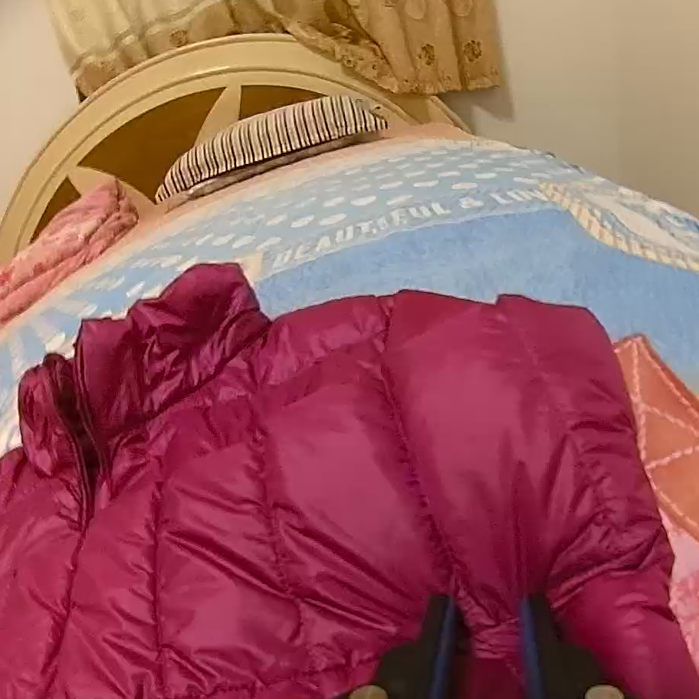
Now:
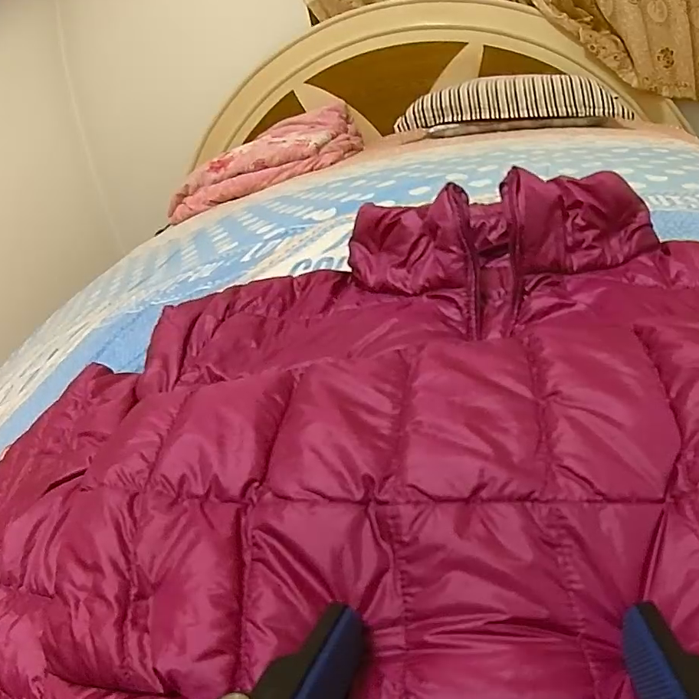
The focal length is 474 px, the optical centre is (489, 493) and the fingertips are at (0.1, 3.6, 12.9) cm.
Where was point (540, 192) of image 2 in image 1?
[101, 343]
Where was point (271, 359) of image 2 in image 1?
out of view
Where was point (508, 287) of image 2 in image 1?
[101, 458]
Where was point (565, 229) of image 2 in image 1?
[140, 367]
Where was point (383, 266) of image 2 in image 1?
[33, 447]
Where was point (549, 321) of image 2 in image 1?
[128, 490]
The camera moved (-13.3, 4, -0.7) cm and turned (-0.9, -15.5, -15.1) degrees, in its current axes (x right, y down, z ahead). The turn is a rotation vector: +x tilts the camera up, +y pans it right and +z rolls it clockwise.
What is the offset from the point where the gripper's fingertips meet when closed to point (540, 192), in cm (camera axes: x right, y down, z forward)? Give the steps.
In image 1: (101, 343)
Lens distortion: too large to triangulate
Estimated depth ≈ 20.5 cm
Right of the camera ≈ 2.6 cm
Down from the camera ≈ -15.3 cm
Offset = (right, down, depth) - fingertips = (2.6, -15.3, 20.5) - (0.1, 3.6, 12.9) = (2.5, -18.9, 7.6) cm
Would closing now pinch that exact spot? no
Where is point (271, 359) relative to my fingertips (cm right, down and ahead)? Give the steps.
In image 1: out of view, so can't triangulate
Estimated depth ≈ 21.3 cm
Right of the camera ≈ -10.9 cm
Down from the camera ≈ -6.7 cm
Offset = (right, down, depth) - fingertips = (-10.9, -6.7, 21.3) - (0.1, 3.6, 12.9) = (-11.0, -10.3, 8.4) cm
Would closing now pinch that exact spot? no
